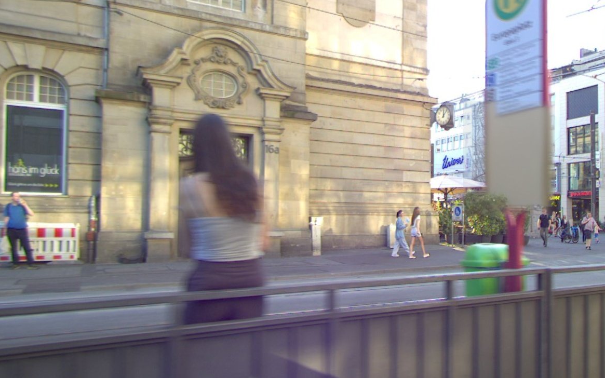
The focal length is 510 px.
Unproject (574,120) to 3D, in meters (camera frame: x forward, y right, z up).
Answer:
(59.34, 33.76, 8.23)

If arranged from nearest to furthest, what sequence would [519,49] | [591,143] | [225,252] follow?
[225,252], [519,49], [591,143]

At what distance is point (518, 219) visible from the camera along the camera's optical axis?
116 inches

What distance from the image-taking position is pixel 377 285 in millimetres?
10342

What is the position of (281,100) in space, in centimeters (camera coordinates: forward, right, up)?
(1811, -65, 294)

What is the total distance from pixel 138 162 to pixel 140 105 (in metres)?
1.69

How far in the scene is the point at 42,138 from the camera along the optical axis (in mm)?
16639

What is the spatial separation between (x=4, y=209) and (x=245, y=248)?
14156mm

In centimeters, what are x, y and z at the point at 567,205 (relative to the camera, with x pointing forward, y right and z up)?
(6069, 3365, -197)

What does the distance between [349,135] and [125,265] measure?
10029 millimetres

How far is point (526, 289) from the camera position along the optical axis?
9576mm

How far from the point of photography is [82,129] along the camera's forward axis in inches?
651

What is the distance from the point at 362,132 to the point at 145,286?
12.2 metres

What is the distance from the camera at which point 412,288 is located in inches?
393

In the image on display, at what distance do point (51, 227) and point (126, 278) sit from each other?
17.5ft

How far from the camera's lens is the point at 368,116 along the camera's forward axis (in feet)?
69.2

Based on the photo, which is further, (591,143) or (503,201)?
(591,143)

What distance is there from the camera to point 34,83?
1661cm

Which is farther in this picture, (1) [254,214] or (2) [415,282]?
(2) [415,282]

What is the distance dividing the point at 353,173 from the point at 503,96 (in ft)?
58.0

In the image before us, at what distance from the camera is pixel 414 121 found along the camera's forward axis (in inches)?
860

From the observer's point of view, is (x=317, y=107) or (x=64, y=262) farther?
(x=317, y=107)

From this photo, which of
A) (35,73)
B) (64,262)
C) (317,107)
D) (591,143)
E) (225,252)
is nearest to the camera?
(225,252)
